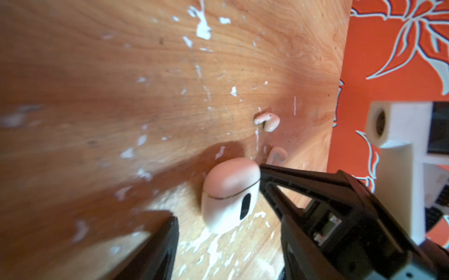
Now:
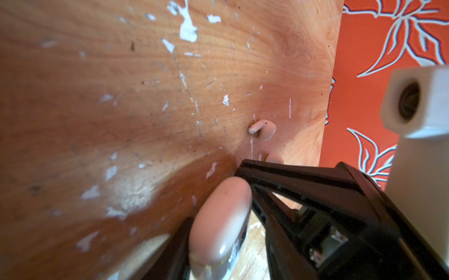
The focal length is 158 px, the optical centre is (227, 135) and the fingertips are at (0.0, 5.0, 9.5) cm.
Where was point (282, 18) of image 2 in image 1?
[287, 20]
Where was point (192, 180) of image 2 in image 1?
[203, 158]
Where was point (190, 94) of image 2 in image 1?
[203, 83]
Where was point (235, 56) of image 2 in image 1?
[243, 53]
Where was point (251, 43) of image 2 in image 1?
[257, 42]
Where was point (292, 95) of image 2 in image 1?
[297, 93]
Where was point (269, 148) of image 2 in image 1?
[273, 141]
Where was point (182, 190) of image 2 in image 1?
[195, 166]
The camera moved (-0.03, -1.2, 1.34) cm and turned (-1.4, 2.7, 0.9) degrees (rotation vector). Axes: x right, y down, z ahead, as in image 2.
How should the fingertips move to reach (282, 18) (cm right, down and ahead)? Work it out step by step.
Match in image 1: (287, 20)
Lens distortion: small
Corrected for the turn = (287, 20) rotated by (1.4, -2.7, -0.9) degrees = (278, 15)
Disparity in x = 278 - 282 = -4 px, too small to triangulate
Depth ~ 15.1 cm
Right of the camera ~ 5.3 cm
Down from the camera ~ -10.6 cm
From the fingertips = (right, down, depth) - fingertips = (5.3, -10.6, 15.1) - (0.0, 5.0, 9.5) = (5.3, -15.6, 5.6) cm
Between the fingers? no
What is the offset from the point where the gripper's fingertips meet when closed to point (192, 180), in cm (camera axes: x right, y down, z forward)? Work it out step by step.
Match in image 1: (203, 158)
Lens distortion: small
Corrected for the turn = (203, 158) rotated by (1.4, -2.7, -0.9) degrees = (196, 155)
Disparity in y = 155 - 180 = -25 px
Pixels from centre = 155 - 135 = 20 px
Depth = (focal length * move down - pixels from centre * move ahead) / disparity = (158 * (-1.2) - 20 * 1.34) / (-25) = (-189.6 - 26.8) / (-25) = -216.4 / (-25) = 8.7 cm
Right of the camera ~ -1.9 cm
Down from the camera ~ 2.3 cm
From the fingertips = (right, down, depth) - fingertips = (-1.9, 2.3, 8.7) - (0.0, 5.0, 9.5) = (-1.9, -2.7, -0.8) cm
Between the fingers? no
